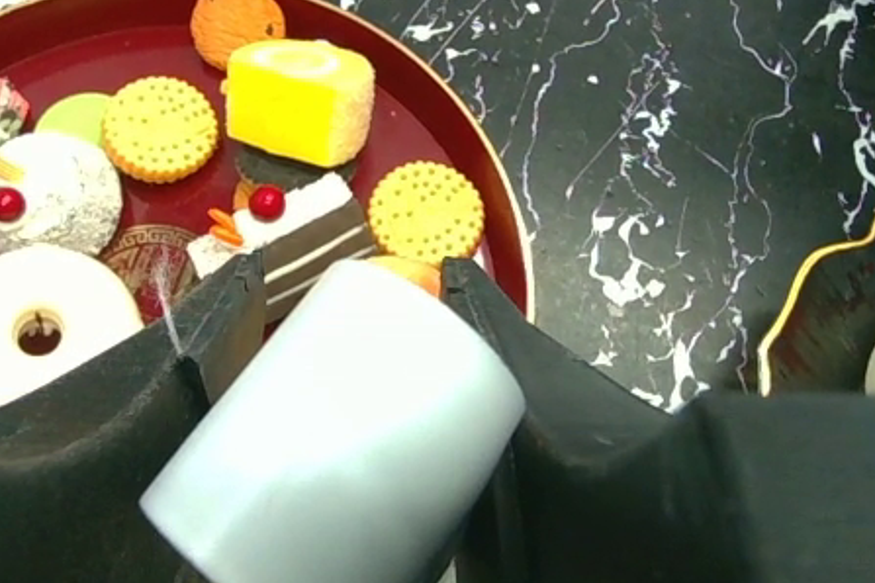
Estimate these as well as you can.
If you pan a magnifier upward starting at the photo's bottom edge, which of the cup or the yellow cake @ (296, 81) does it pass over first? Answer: the cup
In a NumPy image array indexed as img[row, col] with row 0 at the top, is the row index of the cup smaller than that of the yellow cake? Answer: no
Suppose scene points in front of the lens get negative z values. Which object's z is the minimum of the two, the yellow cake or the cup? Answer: the yellow cake
